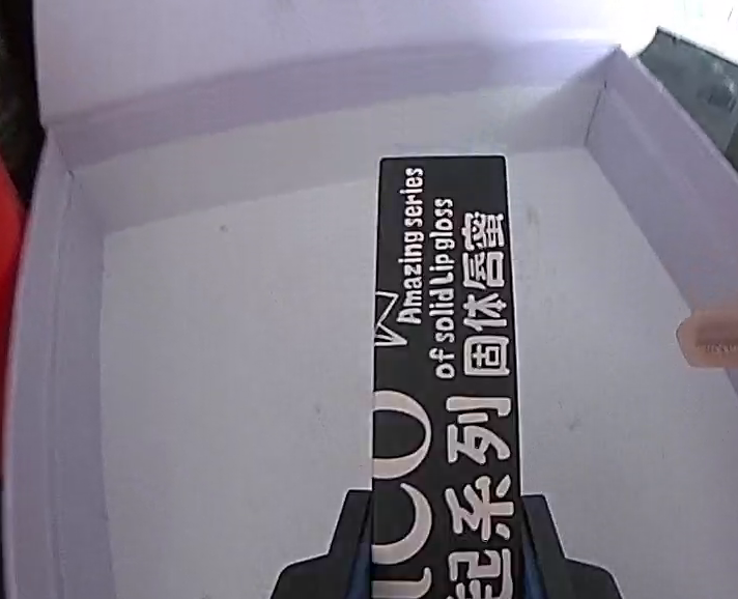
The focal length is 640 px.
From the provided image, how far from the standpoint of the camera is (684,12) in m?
0.33

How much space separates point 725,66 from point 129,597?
0.41m

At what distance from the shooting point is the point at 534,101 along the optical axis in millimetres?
244

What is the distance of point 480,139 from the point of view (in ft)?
0.83

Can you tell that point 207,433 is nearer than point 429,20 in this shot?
Yes

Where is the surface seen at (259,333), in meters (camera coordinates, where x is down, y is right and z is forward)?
(0.011, -0.037, 0.213)

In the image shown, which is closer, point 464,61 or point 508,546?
point 508,546

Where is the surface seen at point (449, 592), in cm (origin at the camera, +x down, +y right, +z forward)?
(4.7, 1.2, 9.4)

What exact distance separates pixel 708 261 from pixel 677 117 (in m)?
0.05

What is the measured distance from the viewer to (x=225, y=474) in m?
0.18

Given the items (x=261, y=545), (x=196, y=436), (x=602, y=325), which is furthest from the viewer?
(x=602, y=325)

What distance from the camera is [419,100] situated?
9.15 inches

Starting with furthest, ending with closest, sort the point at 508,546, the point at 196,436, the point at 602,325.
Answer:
1. the point at 602,325
2. the point at 196,436
3. the point at 508,546

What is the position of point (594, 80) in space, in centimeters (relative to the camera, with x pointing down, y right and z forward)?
(-9.2, 9.0, 23.9)

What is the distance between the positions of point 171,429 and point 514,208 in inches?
6.00

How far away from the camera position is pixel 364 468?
0.18 m

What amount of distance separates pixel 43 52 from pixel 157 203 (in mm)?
76

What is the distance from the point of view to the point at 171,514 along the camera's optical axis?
6.91 inches

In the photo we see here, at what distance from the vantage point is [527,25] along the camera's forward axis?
0.723ft

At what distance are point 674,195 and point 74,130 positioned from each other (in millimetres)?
217

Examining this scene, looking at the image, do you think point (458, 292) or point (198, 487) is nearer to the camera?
point (458, 292)

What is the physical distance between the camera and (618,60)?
22.8 cm

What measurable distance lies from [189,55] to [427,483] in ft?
0.56
